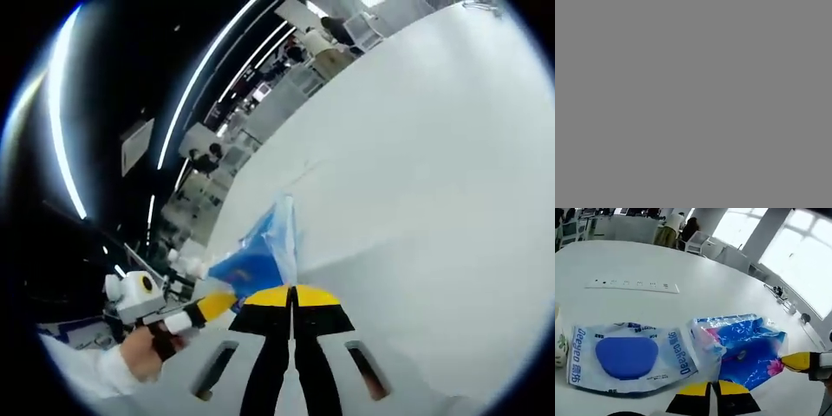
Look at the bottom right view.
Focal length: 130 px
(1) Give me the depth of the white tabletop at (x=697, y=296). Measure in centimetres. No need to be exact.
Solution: about 42 cm
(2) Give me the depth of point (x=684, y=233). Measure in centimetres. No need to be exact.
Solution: about 251 cm
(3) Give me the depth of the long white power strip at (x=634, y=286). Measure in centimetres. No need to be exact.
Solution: about 34 cm
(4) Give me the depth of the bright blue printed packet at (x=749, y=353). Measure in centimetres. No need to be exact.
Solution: about 14 cm
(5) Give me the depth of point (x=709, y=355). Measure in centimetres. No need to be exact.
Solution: about 13 cm
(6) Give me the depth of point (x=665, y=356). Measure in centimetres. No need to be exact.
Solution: about 21 cm
